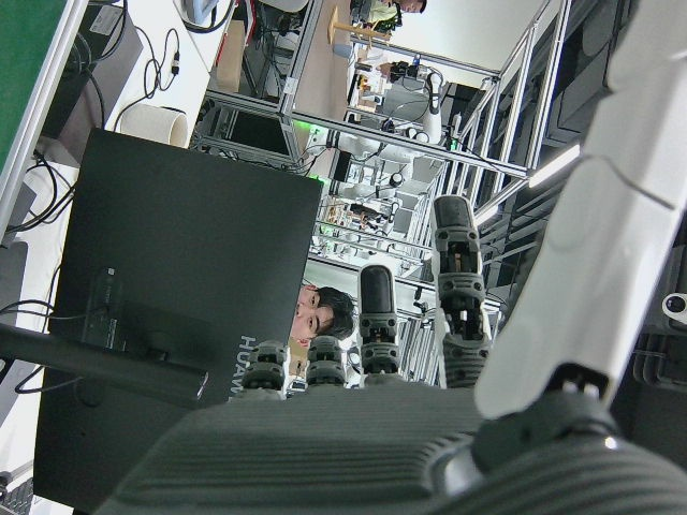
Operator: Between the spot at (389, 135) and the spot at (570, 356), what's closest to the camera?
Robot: Looks like the spot at (570, 356).
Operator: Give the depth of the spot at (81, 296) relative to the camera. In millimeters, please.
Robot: Close to 657 mm.
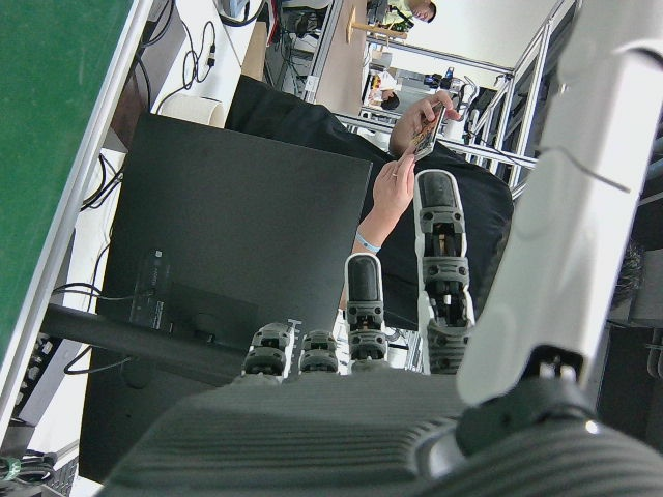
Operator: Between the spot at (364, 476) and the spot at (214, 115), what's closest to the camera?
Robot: Looks like the spot at (364, 476).
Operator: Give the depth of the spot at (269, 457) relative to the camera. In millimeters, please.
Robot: Close to 72 mm.
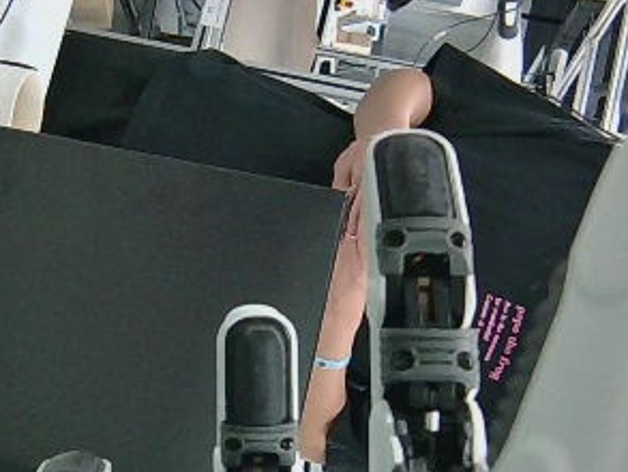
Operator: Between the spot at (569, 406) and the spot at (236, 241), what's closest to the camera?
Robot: Looks like the spot at (569, 406).
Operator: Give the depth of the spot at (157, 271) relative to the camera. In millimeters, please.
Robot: Close to 608 mm.
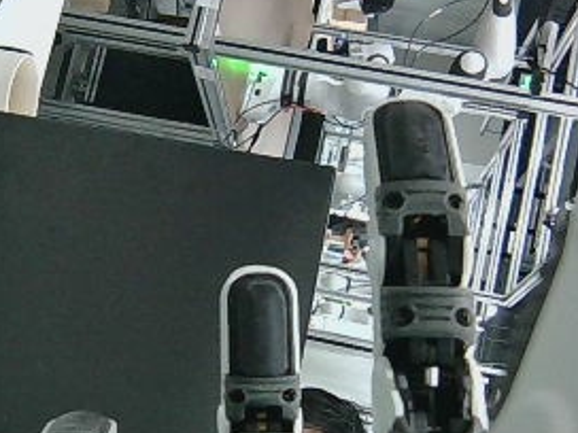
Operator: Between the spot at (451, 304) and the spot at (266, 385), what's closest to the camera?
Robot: Looks like the spot at (451, 304).
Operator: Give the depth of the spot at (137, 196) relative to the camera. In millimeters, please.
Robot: Close to 615 mm.
